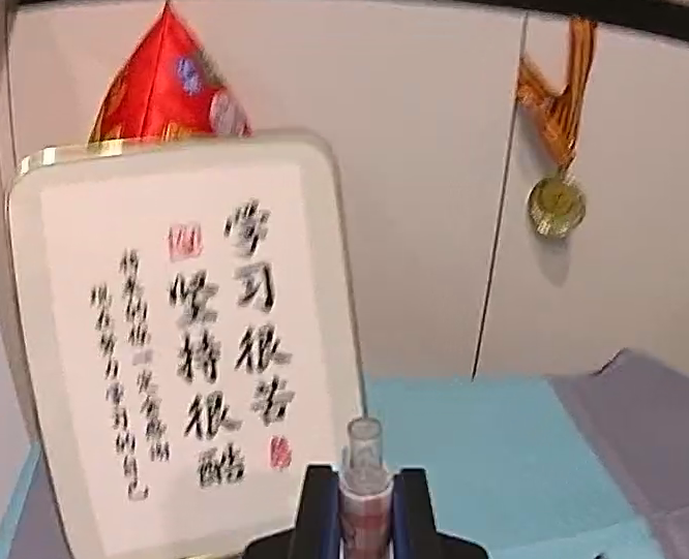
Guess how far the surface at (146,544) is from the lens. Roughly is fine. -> 33 cm
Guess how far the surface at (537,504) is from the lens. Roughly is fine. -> 40 cm
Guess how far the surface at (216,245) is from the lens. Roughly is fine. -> 35 cm
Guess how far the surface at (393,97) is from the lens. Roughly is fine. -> 61 cm
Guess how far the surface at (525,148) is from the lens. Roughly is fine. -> 64 cm
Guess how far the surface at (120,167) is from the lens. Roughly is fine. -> 33 cm
